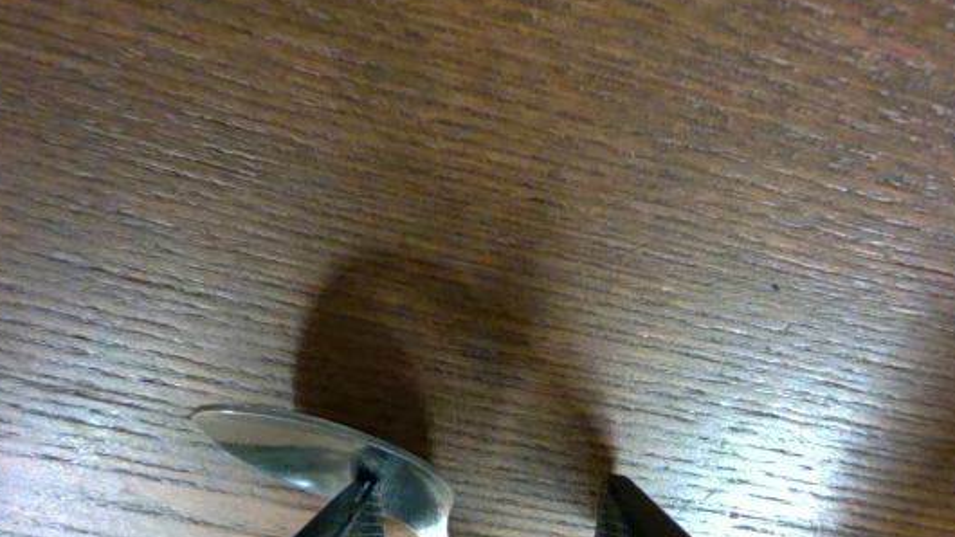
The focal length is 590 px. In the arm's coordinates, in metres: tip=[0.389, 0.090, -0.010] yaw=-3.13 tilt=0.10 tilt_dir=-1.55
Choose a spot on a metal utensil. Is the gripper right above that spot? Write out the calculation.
Metal utensil: at (309, 451)
Where the gripper would land: (488, 499)
Error right in the image: about -0.028 m
Error up in the image: about 0.010 m
Image right, in the arm's axes = (cos(yaw), sin(yaw)) = (cos(-3.13), sin(-3.13)) = (-1.000, -0.012)
Image up, in the arm's axes = (-sin(yaw), cos(yaw)) = (0.012, -1.000)
Move = error right * image right + error up * image up = -0.028 * (-1.000, -0.012) + 0.010 * (0.012, -1.000) = (0.028, -0.010) m
Goal = tip + move = (0.389, 0.090) + (0.028, -0.010) = (0.417, 0.080) m
Distance to move = sqrt(0.028^2 + (-0.010)^2) = 0.030 m
Lined up (within 0.02 m)? 0.030 >= 0.02, so no
